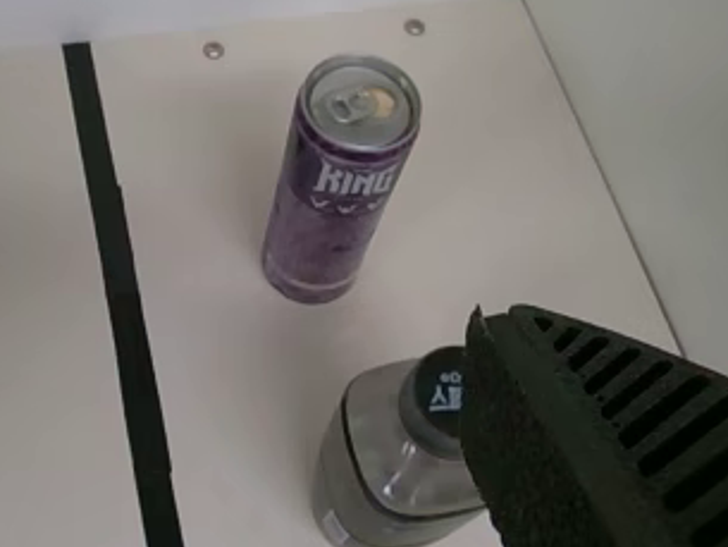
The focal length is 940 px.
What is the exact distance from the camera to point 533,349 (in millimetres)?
105

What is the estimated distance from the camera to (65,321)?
0.51 metres

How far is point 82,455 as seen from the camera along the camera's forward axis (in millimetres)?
473

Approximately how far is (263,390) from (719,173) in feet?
0.87

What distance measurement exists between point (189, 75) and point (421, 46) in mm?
158

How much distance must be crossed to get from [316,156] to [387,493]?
15.0 centimetres

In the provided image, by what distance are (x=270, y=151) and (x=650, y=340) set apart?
250 millimetres

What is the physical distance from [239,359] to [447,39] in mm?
276

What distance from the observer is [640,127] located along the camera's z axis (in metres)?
0.58

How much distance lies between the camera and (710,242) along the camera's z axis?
1.772 ft

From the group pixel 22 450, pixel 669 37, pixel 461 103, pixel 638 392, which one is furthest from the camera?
pixel 461 103

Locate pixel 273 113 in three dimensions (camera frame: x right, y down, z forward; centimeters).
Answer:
(-5.9, -10.2, 59.7)

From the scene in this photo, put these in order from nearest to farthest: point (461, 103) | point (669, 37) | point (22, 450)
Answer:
point (22, 450) < point (669, 37) < point (461, 103)

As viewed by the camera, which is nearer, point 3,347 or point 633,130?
point 3,347

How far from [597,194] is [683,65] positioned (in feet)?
0.34

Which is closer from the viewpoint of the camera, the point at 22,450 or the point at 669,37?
the point at 22,450

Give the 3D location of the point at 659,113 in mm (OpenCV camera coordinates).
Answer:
(164, -90, 562)

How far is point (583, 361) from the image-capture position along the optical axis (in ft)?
0.35

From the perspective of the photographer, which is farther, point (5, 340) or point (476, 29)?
point (476, 29)

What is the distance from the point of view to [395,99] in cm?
42.7

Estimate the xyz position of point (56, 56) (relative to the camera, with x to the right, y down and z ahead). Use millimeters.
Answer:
(-199, -141, 586)

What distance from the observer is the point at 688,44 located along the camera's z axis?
53.2 cm

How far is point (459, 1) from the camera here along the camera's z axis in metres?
0.67
